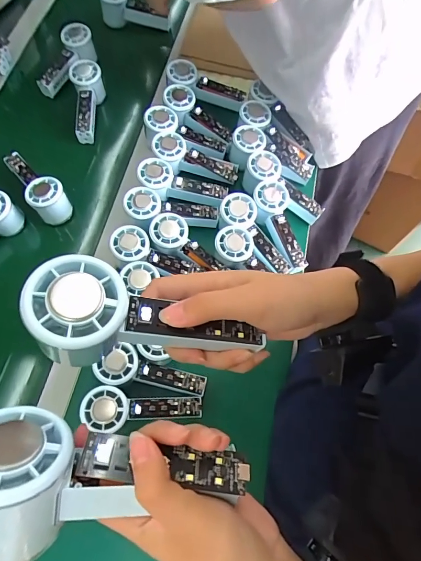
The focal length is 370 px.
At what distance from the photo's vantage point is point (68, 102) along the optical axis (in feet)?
2.298

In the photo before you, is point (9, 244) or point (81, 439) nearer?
point (81, 439)

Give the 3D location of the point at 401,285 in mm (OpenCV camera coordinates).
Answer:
(145, 4, 281)

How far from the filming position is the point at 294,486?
0.360 meters

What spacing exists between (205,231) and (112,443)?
438 mm

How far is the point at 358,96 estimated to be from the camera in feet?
1.943

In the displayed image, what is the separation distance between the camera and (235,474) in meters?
0.210

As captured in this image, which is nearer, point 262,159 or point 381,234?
point 262,159

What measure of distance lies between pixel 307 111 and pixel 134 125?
0.305 meters

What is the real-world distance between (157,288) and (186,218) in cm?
34.1

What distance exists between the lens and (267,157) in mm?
604

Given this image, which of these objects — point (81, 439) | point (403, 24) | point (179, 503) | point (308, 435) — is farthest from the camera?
point (403, 24)

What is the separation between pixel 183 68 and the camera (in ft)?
2.171

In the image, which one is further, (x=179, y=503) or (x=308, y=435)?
(x=308, y=435)

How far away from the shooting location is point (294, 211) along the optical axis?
0.617m

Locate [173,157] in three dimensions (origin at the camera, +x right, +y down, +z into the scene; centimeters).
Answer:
(-6.1, -20.1, 60.4)

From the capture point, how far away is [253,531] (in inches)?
8.20

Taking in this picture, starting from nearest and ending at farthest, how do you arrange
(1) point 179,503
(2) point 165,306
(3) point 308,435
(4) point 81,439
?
(1) point 179,503, (4) point 81,439, (2) point 165,306, (3) point 308,435

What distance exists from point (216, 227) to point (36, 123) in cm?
40.8

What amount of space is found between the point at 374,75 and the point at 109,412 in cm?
63.0

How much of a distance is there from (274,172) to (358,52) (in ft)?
0.670

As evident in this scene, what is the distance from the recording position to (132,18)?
2.510 ft

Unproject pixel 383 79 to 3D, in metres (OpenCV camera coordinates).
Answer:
(0.275, -0.321, 0.587)
